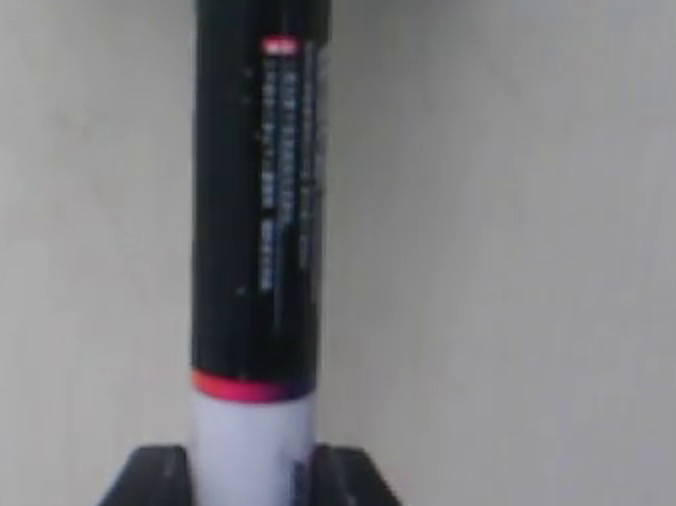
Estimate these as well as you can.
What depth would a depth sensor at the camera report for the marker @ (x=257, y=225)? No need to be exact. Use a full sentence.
The range from the camera to the marker @ (x=257, y=225) is 4 in.
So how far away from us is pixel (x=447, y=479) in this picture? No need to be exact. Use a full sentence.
From where the picture was taken, pixel (x=447, y=479) is about 6 in away.
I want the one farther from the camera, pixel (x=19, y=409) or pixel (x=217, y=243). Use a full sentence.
From the camera's viewpoint, the farther of pixel (x=19, y=409) and pixel (x=217, y=243) is pixel (x=19, y=409).
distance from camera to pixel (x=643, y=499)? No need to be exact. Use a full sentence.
By my estimate, pixel (x=643, y=499) is 6 in from the camera.
